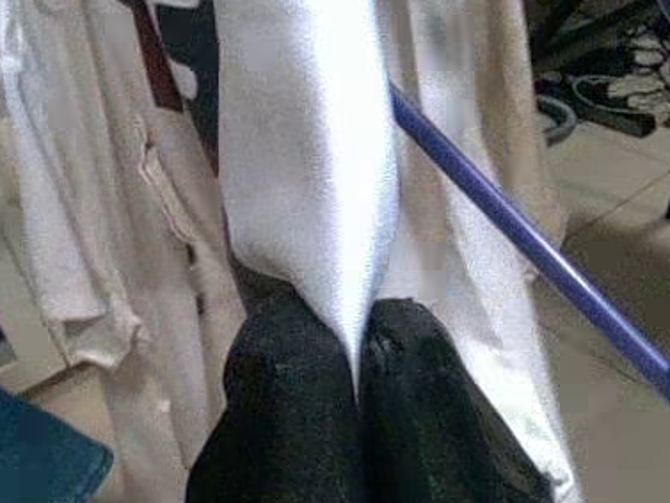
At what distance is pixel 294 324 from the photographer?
0.078 meters

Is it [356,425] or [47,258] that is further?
[47,258]

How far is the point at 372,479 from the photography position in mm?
68

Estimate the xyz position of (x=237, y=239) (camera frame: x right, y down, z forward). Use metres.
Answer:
(-0.014, -0.002, 0.100)

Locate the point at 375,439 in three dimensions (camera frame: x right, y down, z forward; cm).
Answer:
(0.4, 1.8, 7.1)

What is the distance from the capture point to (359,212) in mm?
85

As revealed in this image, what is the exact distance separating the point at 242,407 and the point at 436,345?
0.021 metres

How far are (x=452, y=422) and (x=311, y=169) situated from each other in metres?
0.036

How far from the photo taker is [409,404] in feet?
0.230

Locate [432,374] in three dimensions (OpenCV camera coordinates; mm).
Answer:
(10, 12, 73)

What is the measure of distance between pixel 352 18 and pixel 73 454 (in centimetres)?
45.5

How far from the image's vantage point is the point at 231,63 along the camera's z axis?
9.8cm

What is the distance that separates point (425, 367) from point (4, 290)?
100.3 cm

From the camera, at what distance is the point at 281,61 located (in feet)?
0.298

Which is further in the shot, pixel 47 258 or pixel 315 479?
pixel 47 258

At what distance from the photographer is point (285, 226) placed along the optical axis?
91 millimetres

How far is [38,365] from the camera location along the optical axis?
1047 millimetres

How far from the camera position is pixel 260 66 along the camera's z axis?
0.307 ft

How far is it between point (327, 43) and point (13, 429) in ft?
1.386
